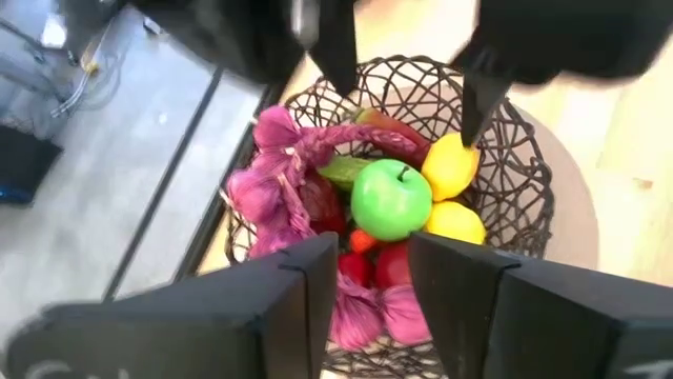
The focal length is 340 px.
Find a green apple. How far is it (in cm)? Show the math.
Pixel: (391, 198)
Edge pixels: (350, 200), (432, 200)
Span in pixels = 432 - 350 = 82 px
Physical span ≈ 7.8 cm
Depth = focal length × physical span / span in pixels = 340 × 7.8 / 82 = 32.3 cm
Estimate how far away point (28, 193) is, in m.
2.150
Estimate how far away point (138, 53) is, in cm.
229.3
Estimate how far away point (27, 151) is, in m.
2.098
